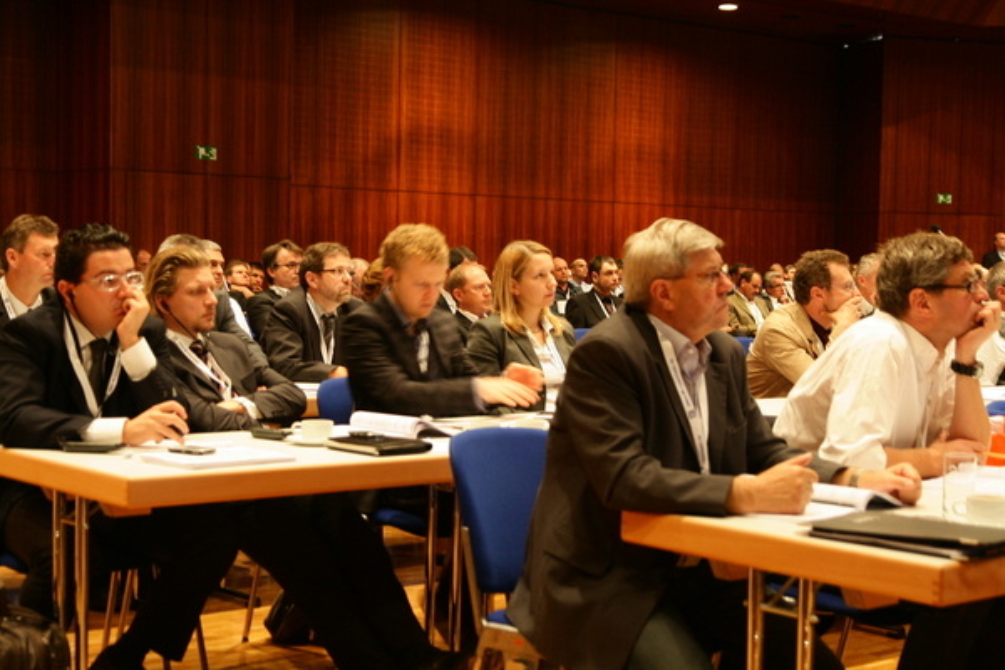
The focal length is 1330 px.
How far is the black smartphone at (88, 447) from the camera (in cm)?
356.1
